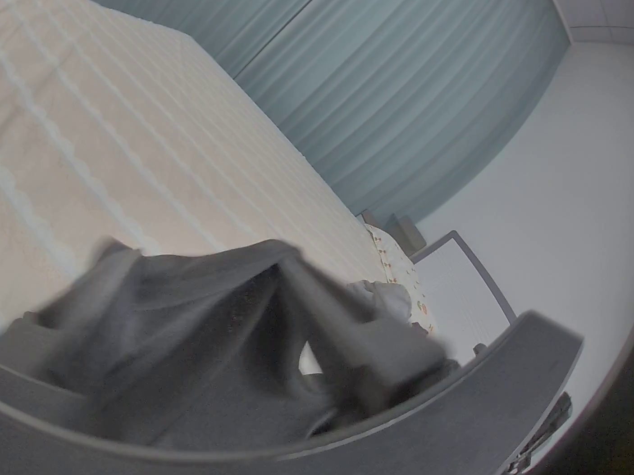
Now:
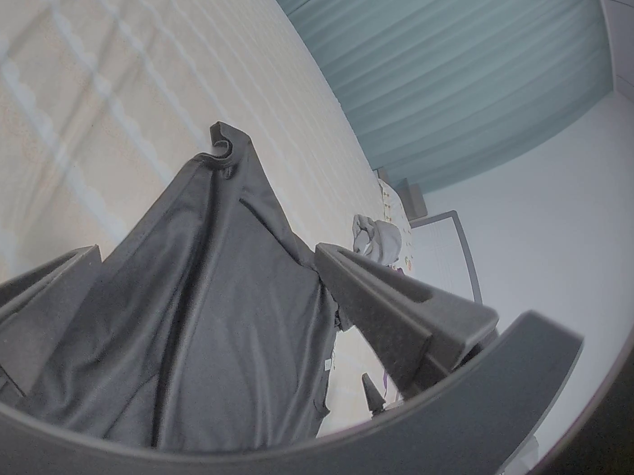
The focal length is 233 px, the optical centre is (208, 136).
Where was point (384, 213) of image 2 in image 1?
[381, 262]
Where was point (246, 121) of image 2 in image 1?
[160, 216]
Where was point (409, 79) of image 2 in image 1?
[370, 113]
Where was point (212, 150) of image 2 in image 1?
[85, 277]
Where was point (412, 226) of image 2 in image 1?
[414, 261]
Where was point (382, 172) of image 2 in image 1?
[367, 215]
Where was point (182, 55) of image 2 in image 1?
[53, 138]
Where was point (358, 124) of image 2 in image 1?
[330, 172]
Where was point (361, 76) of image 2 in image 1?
[321, 123]
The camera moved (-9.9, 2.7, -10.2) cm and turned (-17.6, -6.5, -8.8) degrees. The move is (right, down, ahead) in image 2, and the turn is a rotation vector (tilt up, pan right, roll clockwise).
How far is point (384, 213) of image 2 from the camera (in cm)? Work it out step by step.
Match in image 1: (381, 262)
Lens distortion: too large to triangulate
Estimated depth ≈ 106.5 cm
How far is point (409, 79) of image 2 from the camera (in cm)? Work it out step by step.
Match in image 1: (370, 113)
Lens distortion: too large to triangulate
Estimated depth ≈ 117.4 cm
